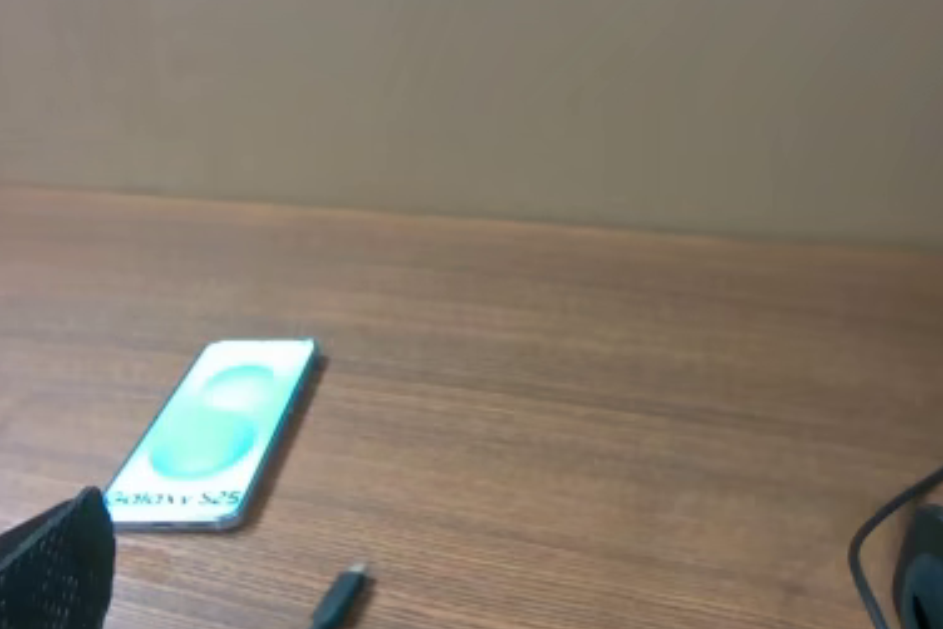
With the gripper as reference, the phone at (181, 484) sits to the left.
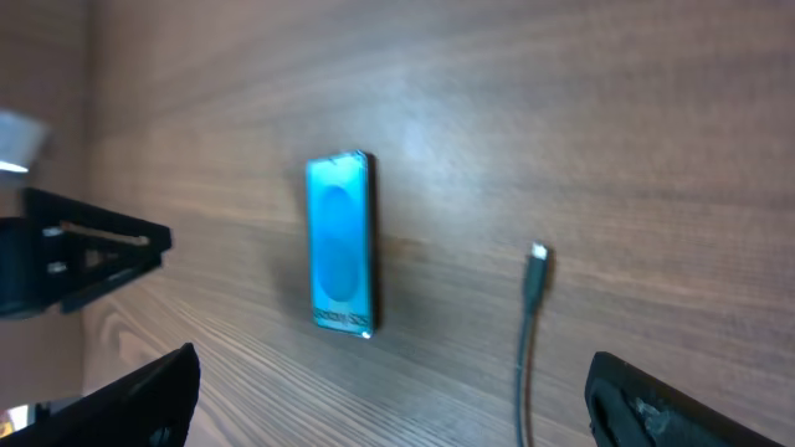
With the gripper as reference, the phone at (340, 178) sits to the left.
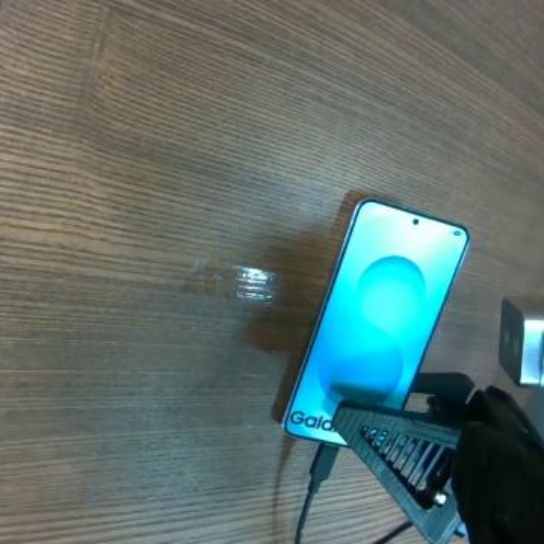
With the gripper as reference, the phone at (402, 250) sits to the right.
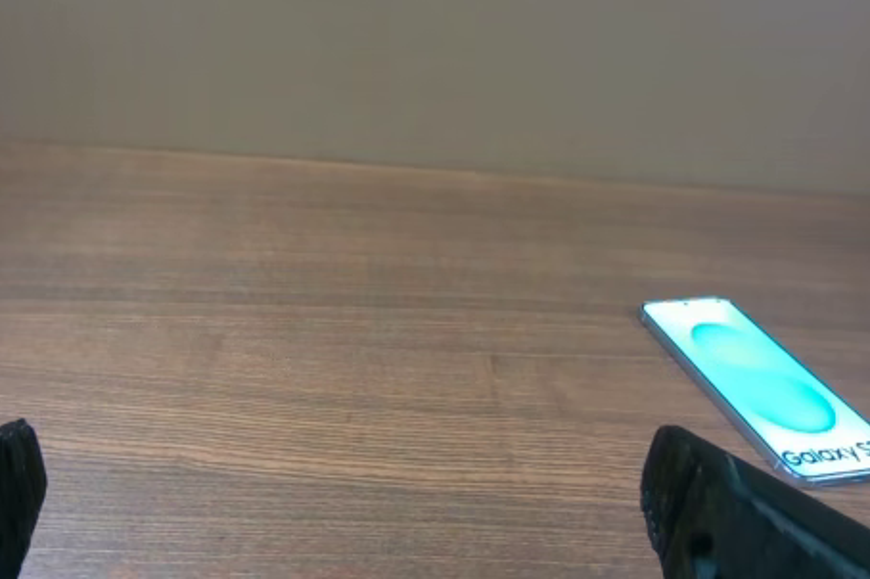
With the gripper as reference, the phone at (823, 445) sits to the right.
